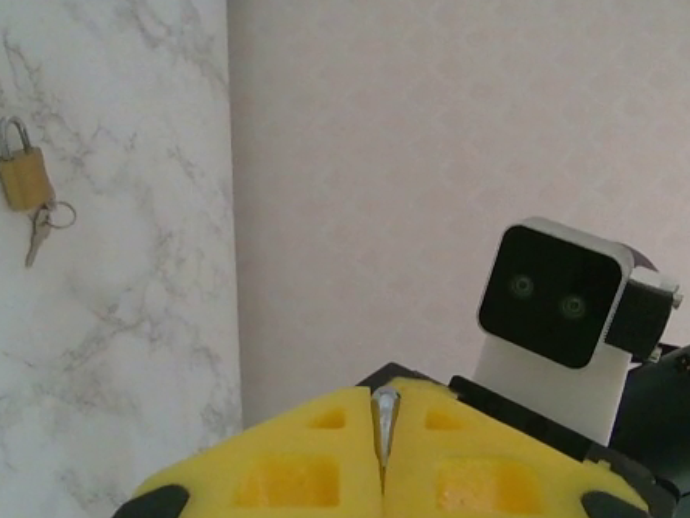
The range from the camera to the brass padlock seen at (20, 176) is 11 inches.
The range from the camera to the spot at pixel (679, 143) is 28 inches.
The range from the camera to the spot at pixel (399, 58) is 29 inches.
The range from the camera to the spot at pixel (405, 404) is 3 inches.
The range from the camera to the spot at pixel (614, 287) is 7 inches.
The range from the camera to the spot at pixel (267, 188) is 29 inches.
